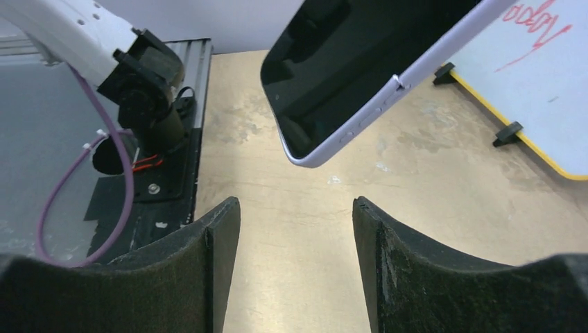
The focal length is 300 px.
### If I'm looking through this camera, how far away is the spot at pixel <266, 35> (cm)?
Estimated at 60.7 centimeters.

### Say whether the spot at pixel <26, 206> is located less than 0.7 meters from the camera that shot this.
yep

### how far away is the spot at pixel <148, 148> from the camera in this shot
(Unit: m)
Looks like 0.397 meters.

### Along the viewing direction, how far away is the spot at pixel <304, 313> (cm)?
29.5 centimeters or so.

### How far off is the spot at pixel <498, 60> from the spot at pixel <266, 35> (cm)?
Just about 41.3 centimeters.

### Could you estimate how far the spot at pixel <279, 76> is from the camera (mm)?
Roughly 162 millimeters.

